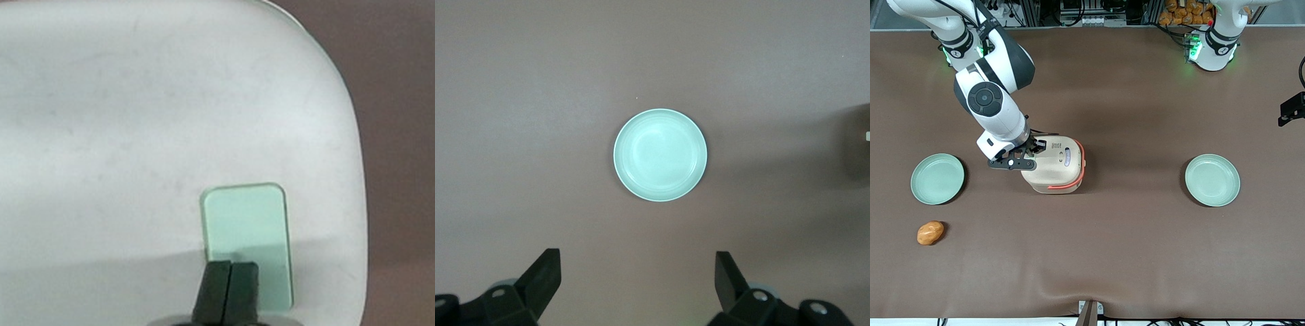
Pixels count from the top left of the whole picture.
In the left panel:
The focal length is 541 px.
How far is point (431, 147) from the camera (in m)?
0.344
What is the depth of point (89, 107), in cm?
16.1
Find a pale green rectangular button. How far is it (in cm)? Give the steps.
Pixel: (249, 230)
Edge pixels: (205, 253), (287, 246)
Apparent size = sqrt((287 - 205)**2 + (253 - 246)**2) = 82 px
Actual size ~ 2.5 cm
Distance from the camera = focal length * actual size / apparent size = 541 * 2.5 / 82 = 16.5 cm
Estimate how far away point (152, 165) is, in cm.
16.2
